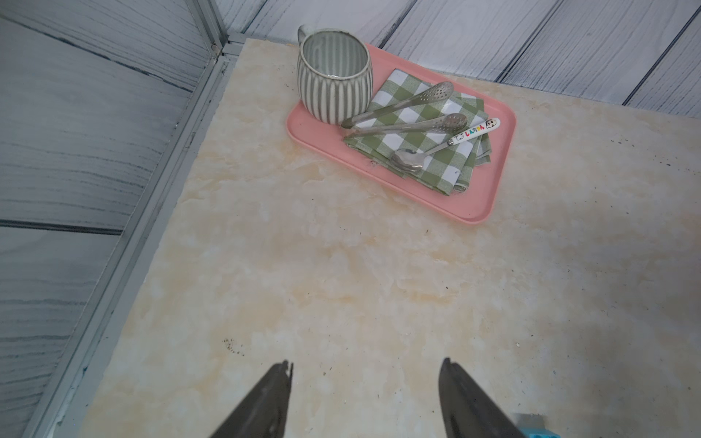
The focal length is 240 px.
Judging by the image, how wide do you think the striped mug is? 4 in
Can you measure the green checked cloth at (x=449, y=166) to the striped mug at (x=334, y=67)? 8 in
